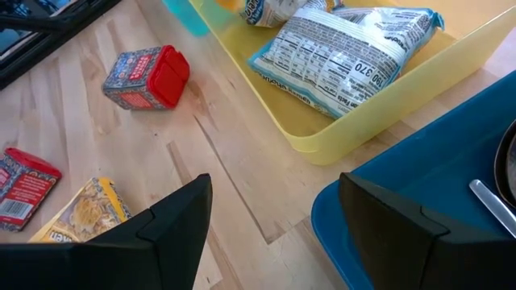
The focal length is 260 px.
Identify the one closer to the camera: the small red spice box seen at (x=143, y=84) or the yellow tray seen at (x=323, y=137).
the yellow tray
Identify the one closer to the camera: the blue tray seen at (x=427, y=168) or the red cap seen at (x=167, y=80).
the blue tray
width of the small red spice box seen at (x=143, y=84), in millimetres? No need to be exact. Say it as you would aloud.
ninety-six millimetres
